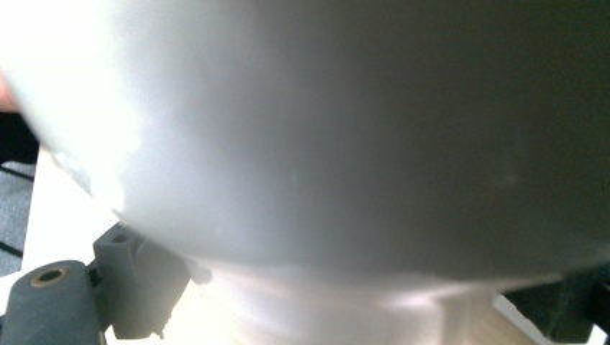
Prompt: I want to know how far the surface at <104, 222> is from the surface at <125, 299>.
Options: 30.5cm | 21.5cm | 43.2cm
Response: 21.5cm

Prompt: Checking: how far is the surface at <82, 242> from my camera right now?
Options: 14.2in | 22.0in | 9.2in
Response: 9.2in

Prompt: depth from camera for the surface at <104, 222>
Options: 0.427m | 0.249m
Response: 0.249m

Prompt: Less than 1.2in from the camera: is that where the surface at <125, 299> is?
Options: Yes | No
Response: No

